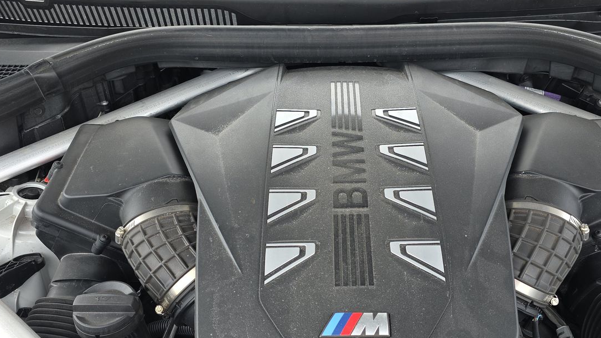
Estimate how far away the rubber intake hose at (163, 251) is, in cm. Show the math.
Opposite edges: (165, 206), (165, 312)
Physical span ~ 13.7 cm
Apparent span = 312 - 206 = 106 px
Focal length ~ 590 px
Distance = focal length * physical span / apparent span = 590 * 13.7 / 106 = 76.3 cm
